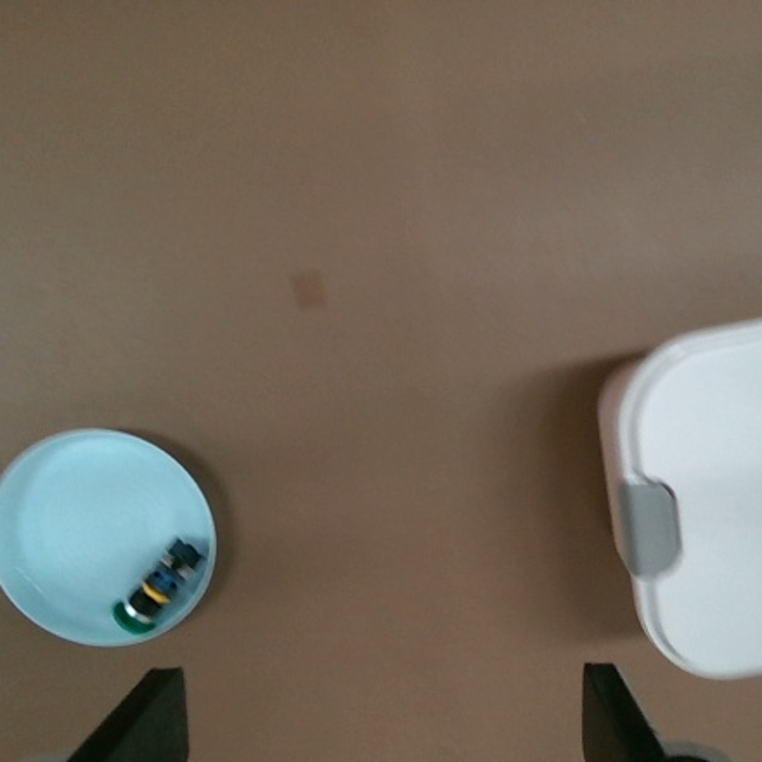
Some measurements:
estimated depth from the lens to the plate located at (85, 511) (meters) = 0.571
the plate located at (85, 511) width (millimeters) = 190
